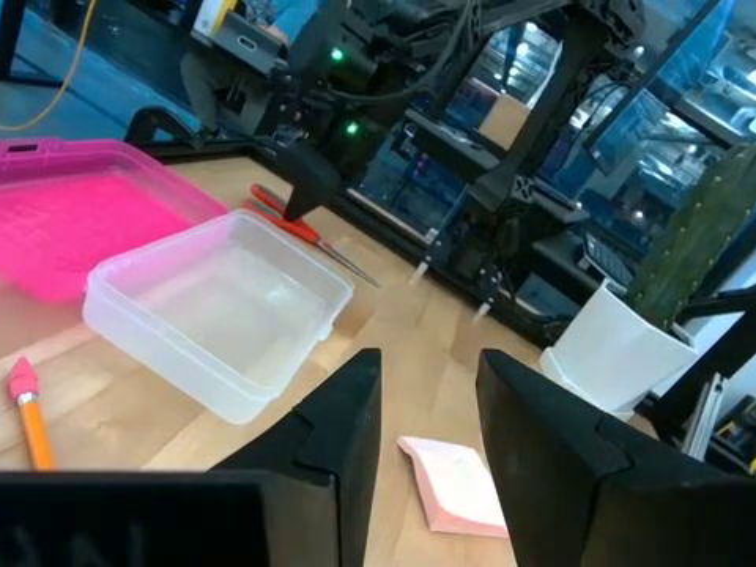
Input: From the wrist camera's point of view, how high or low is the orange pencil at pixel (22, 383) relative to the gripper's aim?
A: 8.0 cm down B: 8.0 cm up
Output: A: 8.0 cm down
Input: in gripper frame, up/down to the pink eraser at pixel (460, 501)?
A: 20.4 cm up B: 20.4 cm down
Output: B: 20.4 cm down
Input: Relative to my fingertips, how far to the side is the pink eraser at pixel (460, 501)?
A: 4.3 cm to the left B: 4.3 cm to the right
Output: B: 4.3 cm to the right
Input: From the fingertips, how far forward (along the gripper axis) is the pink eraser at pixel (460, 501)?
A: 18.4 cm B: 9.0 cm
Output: A: 18.4 cm
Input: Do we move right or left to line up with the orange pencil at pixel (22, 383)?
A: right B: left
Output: B: left
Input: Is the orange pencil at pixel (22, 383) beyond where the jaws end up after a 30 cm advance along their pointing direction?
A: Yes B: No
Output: B: No
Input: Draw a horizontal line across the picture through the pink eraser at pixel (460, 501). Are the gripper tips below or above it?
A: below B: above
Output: B: above
